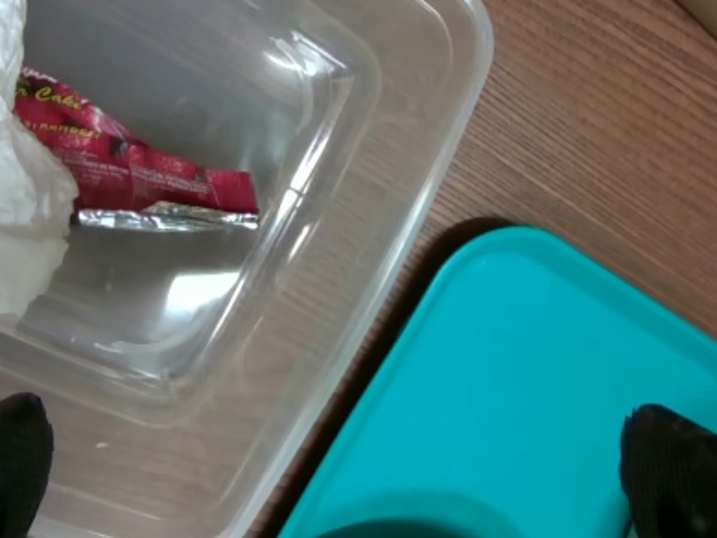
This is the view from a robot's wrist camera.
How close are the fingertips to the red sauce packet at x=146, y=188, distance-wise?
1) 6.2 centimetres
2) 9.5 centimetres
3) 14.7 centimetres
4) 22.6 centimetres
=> 3) 14.7 centimetres
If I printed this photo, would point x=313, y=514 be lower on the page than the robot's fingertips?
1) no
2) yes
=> 2) yes
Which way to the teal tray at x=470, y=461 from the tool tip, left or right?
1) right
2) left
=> 1) right
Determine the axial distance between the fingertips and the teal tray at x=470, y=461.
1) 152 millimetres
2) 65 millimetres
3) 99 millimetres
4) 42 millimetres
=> 1) 152 millimetres
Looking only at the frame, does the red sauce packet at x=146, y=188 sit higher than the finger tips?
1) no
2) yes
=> 2) yes
